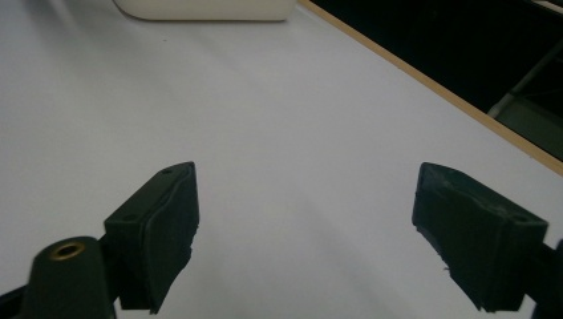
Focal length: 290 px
The spot at (x=433, y=277) and the spot at (x=444, y=214): which one is nearer to the camera? Answer: spot at (x=444, y=214)
For the spot at (x=416, y=165) and the spot at (x=226, y=261), whose distance to the camera is larger? Answer: spot at (x=416, y=165)
How much distance separates the camera from the spot at (x=174, y=118)? Give it in cm. Number only. Answer: 22.5
What distance is there between the spot at (x=433, y=277) and the spot at (x=252, y=279)? Give it in cm. Number only. Answer: 11.8
How far does the spot at (x=252, y=279) lie from the point of view of this shot? Give it in cm. Number only. Answer: 15.4
camera to the spot at (x=474, y=145) distance pls
Give it in cm. Number only. Answer: 32.0
